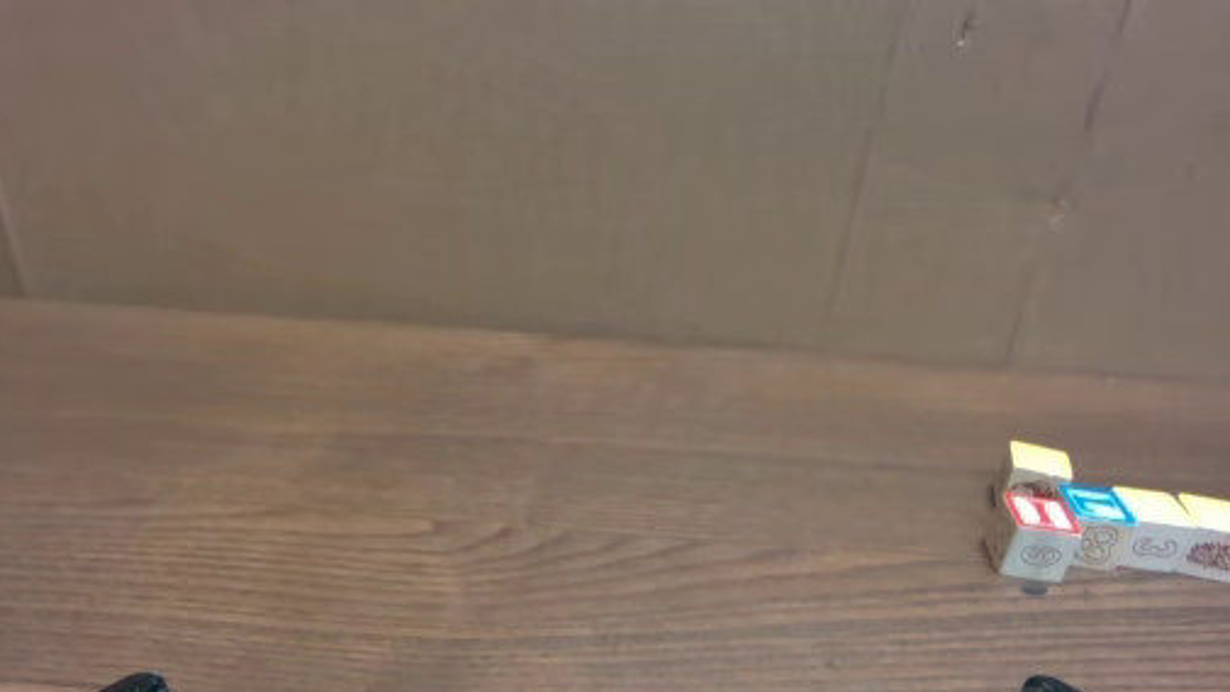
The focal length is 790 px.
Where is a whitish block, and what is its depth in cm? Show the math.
Location: (1223, 544)
Endpoints: (1211, 579), (1224, 500)
Span in pixels = sqrt((1224 - 1211)**2 + (579 - 500)**2) = 80 px
Actual span ~ 4.1 cm
Distance = focal length * actual span / span in pixels = 790 * 4.1 / 80 = 40.5 cm
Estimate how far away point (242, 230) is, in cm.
60.3
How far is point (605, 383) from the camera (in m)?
0.553
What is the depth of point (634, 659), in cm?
32.8
